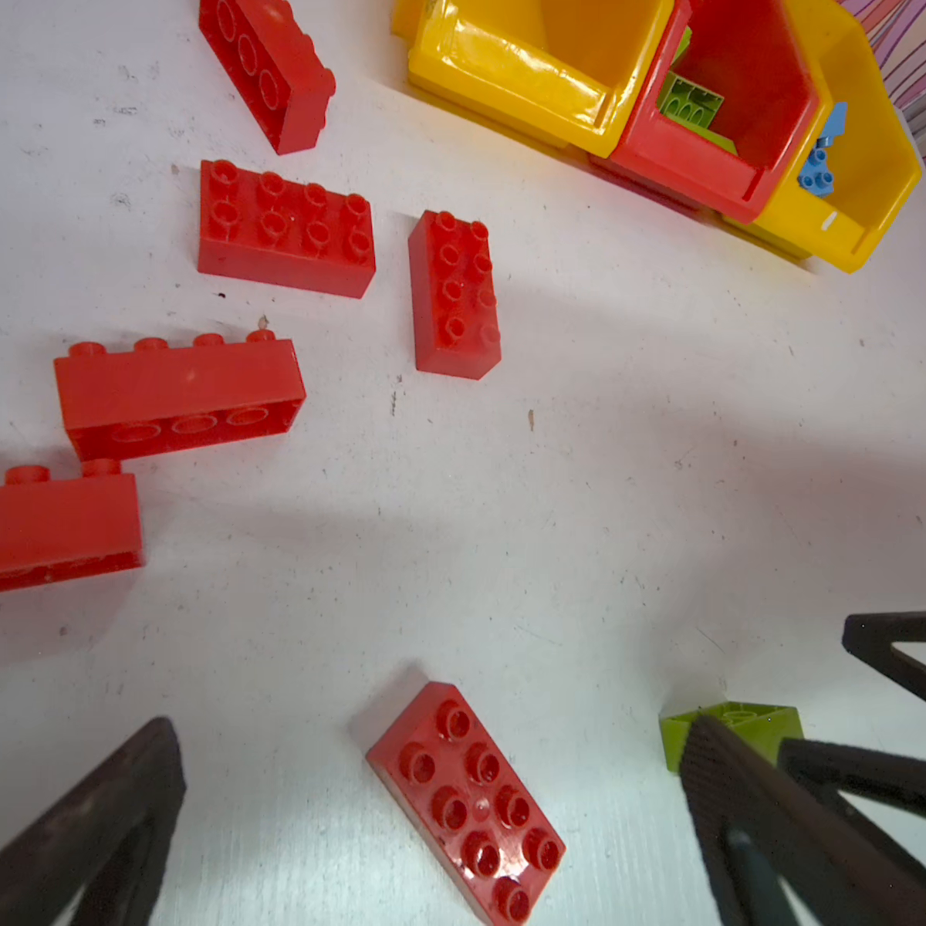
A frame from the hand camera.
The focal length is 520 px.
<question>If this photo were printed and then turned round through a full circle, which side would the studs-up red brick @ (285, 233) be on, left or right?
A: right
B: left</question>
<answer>B</answer>
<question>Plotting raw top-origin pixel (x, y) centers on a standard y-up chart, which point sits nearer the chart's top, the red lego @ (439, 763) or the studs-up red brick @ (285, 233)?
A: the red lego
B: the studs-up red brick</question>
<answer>A</answer>
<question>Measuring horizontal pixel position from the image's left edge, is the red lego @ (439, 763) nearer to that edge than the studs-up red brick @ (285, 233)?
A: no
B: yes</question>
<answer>A</answer>
